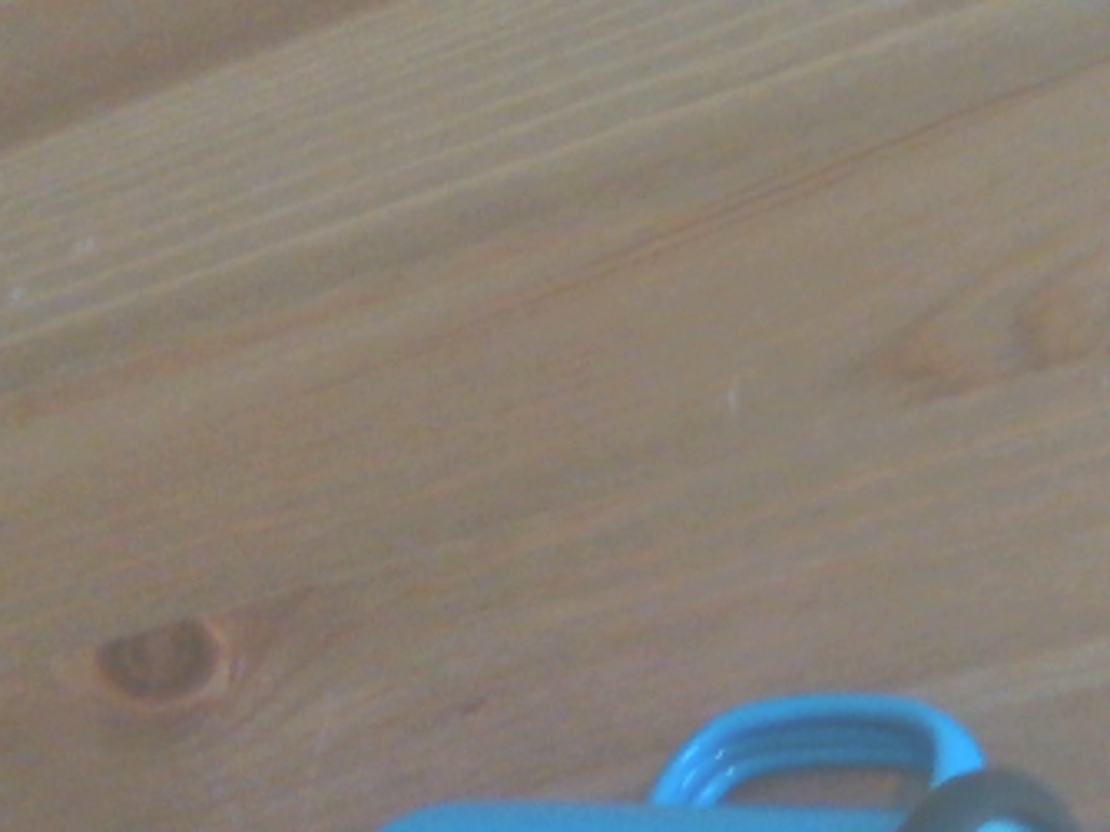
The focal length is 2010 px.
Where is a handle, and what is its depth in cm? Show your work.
Location: (800, 730)
Edges: (674, 756), (964, 734)
Size in pixels = √((964 - 674)² + (756 - 734)²) = 291 px
Real size ≈ 4.1 cm
Depth = focal length · real size / size in pixels = 2010 · 4.1 / 291 = 28.3 cm
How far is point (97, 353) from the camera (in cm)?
36.1
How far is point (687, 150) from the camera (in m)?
0.327
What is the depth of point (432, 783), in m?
0.305
